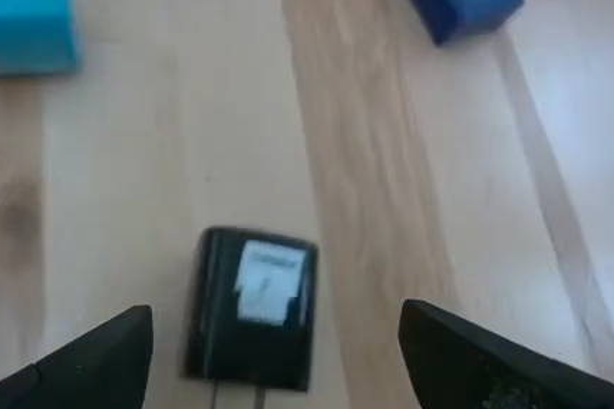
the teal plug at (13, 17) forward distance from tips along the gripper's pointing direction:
4.4 centimeters
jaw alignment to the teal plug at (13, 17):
Left: 7.3 centimeters, up: 6.9 centimeters
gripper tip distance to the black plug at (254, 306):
0.8 centimeters
